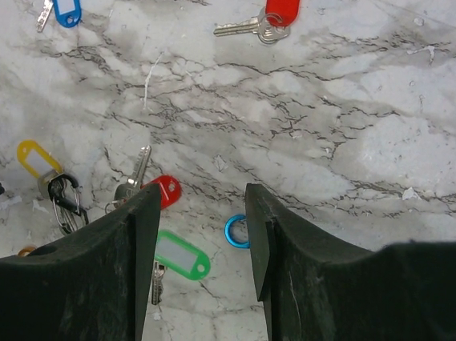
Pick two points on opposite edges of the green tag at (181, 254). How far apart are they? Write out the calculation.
Physical span: about 2.4 cm
Edges: (173, 270), (189, 242)
Span in the image = sqrt((189 - 173)^2 + (270 - 242)^2) = 32 px
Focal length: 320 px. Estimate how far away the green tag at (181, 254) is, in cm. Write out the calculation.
Depth = focal length * physical span / span in the image = 320 * 2.4 / 32 = 24.0 cm
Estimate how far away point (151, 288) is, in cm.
23.3
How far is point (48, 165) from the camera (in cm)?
25.6
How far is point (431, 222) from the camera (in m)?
0.192
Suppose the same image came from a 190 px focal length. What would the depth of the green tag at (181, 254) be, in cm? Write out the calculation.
Depth = focal length * physical span / span in the image = 190 * 2.4 / 32 = 14.2 cm
